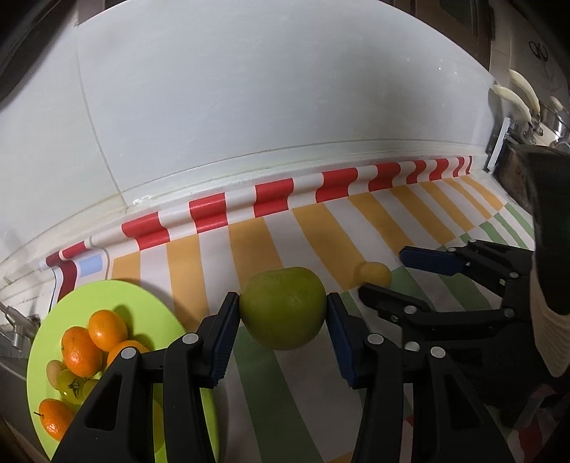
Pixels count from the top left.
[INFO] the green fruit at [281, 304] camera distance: 9.3 cm
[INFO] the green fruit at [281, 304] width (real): 4.2 cm
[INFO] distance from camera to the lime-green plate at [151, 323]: 13.1 cm
